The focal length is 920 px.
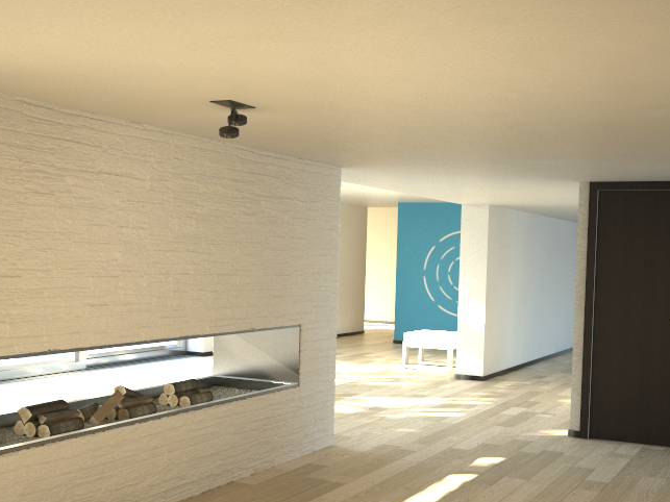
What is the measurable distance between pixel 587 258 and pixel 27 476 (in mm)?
4471

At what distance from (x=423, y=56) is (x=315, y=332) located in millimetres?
3562

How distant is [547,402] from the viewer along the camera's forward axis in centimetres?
869

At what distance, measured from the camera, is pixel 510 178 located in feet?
22.6

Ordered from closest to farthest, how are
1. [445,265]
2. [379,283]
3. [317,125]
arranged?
1. [317,125]
2. [445,265]
3. [379,283]

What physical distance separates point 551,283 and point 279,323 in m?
7.67

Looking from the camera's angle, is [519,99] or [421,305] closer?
[519,99]

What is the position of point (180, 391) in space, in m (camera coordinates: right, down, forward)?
(-0.92, 0.84, 5.50)

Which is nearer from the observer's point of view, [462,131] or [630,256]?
[462,131]

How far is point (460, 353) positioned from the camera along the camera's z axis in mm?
10247

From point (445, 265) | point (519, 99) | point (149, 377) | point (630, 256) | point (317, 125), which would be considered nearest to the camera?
point (519, 99)

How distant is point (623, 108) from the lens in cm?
366

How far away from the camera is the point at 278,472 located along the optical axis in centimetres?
562

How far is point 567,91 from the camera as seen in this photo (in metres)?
3.33

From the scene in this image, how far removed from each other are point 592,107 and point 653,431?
3.84 metres

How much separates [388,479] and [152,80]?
3.04 meters

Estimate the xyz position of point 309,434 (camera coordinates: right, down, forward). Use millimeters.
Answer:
(-169, 1241, 6191)

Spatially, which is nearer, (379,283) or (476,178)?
(476,178)

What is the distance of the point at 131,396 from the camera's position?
511cm

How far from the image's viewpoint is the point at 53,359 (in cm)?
983

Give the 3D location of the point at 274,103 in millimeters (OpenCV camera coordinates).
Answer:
(-247, -603, 3840)

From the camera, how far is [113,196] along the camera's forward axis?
441 centimetres

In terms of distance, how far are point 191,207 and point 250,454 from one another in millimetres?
1580
